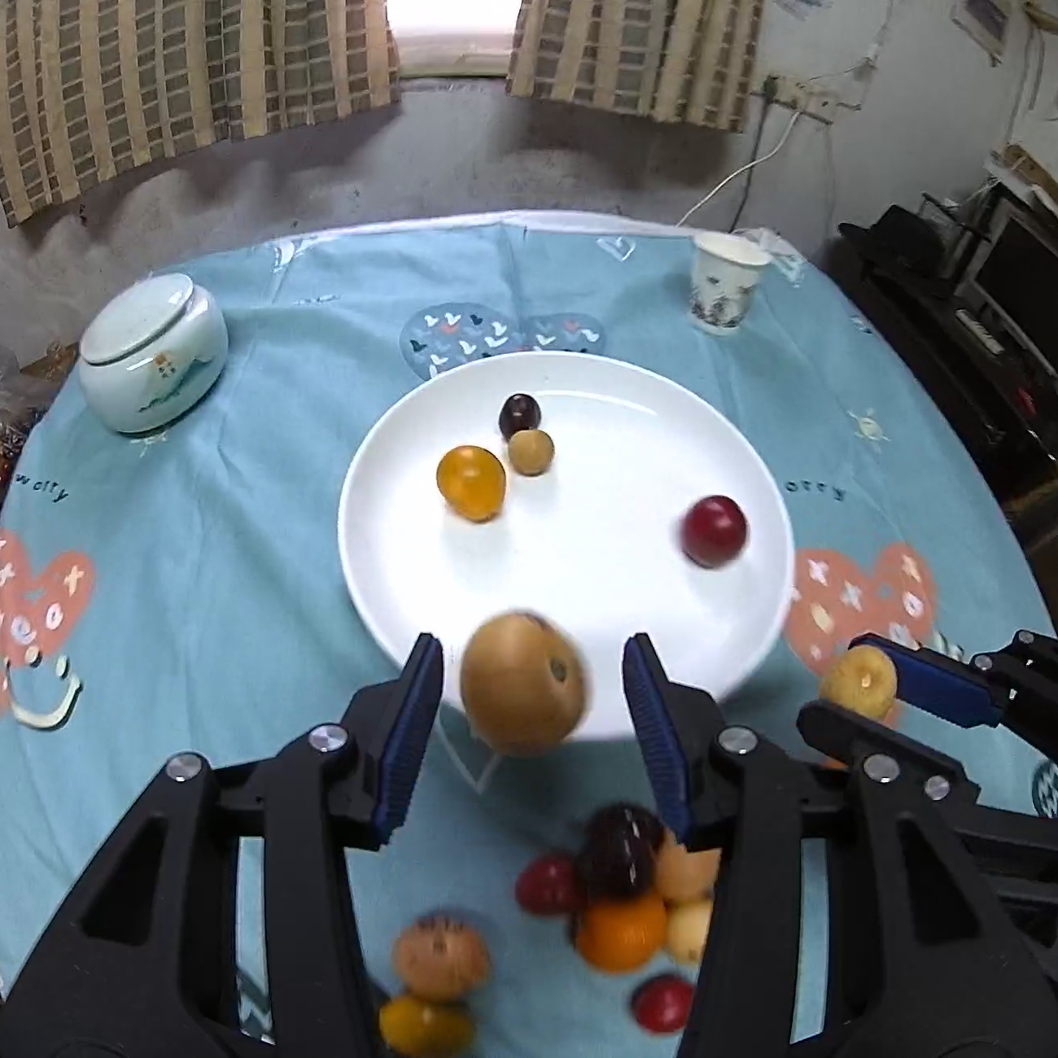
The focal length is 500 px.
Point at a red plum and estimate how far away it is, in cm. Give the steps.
Location: (712, 531)
Opposite edges: (688, 558), (739, 507)
Span in the image = sqrt((739 - 688)^2 + (558 - 507)^2) = 72 px
True span: about 4.0 cm
Distance = focal length * true span / span in the image = 500 * 4.0 / 72 = 27.8 cm
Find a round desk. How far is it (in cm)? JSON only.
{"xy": [222, 587], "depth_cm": 24.9}
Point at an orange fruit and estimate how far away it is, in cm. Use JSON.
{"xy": [472, 483], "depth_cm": 26.5}
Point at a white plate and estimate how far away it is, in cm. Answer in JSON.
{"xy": [596, 587], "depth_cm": 27.0}
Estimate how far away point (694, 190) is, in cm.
90.8
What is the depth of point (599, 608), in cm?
26.3
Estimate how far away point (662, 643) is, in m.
0.25
